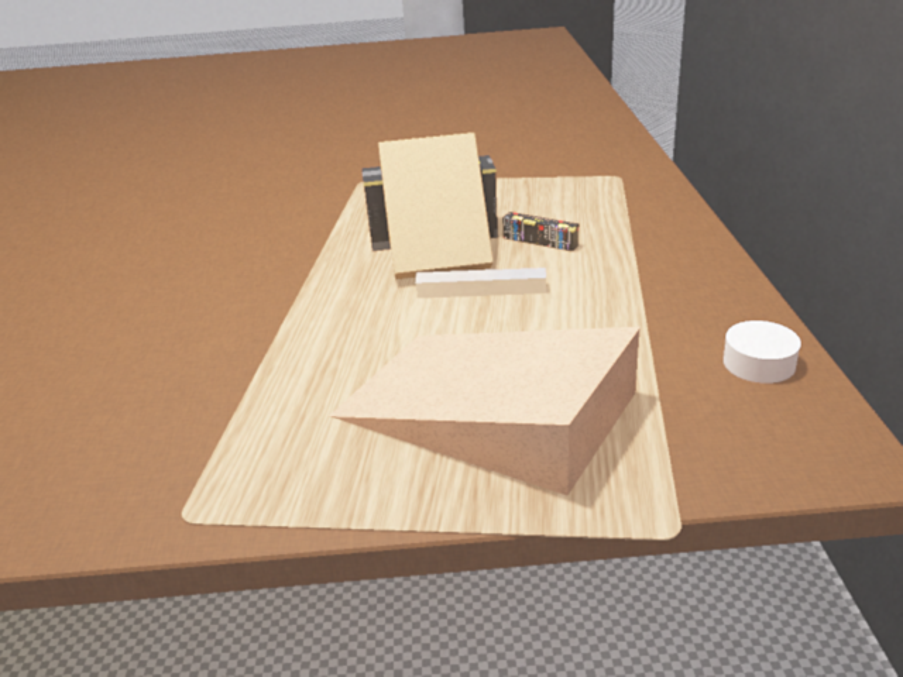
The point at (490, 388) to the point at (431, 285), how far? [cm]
20.5

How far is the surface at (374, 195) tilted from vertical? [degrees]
0

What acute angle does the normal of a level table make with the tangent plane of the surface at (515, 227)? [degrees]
0

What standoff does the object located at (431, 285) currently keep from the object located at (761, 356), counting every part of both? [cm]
17.3

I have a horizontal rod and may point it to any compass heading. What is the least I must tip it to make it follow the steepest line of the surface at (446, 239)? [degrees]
48

